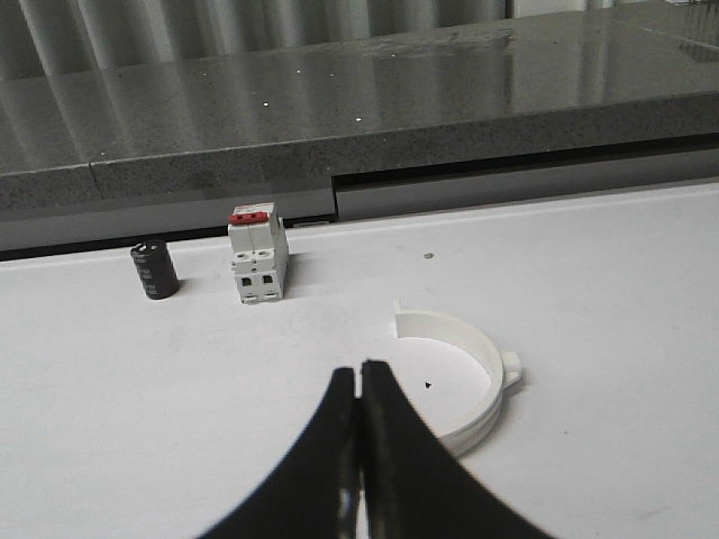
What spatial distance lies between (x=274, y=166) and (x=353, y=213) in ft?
0.325

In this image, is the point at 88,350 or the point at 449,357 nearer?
the point at 449,357

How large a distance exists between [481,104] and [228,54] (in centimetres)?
67.1

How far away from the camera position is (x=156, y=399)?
1.266 feet

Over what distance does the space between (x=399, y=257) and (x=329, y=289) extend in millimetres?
76

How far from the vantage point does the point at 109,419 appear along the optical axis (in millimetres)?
375

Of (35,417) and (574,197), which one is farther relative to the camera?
(574,197)

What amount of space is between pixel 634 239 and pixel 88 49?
3.424ft

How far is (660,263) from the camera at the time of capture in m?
0.456

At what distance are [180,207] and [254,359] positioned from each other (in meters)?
0.226

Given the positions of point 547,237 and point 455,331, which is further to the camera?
point 547,237

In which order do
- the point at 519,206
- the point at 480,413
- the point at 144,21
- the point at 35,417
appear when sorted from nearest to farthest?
the point at 480,413
the point at 35,417
the point at 519,206
the point at 144,21

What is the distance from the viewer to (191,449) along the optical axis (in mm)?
342

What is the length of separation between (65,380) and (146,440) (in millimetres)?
109

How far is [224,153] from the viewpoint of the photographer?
1.761ft

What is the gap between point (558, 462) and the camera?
30.3cm

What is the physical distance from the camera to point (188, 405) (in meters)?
0.376

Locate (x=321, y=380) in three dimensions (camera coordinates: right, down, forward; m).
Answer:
(-0.023, 0.085, 0.382)

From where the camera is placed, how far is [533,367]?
1.209ft

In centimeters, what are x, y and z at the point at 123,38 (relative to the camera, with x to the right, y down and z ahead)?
(-45.0, -42.1, 107.8)

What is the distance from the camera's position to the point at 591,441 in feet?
1.022

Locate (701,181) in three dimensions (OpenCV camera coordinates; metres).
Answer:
(0.354, -0.077, 0.571)

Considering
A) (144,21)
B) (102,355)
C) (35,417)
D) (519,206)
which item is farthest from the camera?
(144,21)
